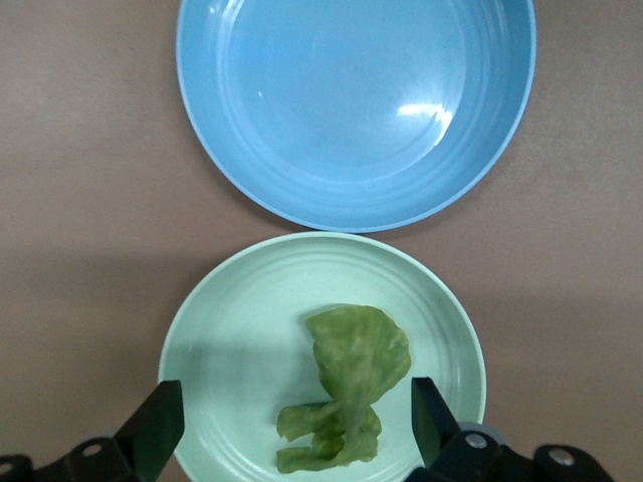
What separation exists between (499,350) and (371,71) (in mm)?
195

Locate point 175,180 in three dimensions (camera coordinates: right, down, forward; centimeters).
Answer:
(-9.4, -4.0, 24.6)

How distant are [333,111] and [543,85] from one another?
0.13 m

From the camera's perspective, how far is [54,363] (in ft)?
0.86

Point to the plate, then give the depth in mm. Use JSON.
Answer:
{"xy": [231, 331], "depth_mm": 248}

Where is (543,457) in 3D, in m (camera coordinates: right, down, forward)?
(0.054, 0.053, 0.096)

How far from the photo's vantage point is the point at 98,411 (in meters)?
0.26

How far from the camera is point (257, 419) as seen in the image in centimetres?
25.6

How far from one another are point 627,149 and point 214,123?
252 millimetres

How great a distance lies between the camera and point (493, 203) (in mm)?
244

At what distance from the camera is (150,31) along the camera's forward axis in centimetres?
23.7

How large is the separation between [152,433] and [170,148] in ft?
0.58

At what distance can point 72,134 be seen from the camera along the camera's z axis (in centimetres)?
24.5

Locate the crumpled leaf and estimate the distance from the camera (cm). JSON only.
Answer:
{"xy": [347, 397], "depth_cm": 21.6}

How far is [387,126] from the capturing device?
0.24 metres

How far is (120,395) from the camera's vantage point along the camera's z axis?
263mm
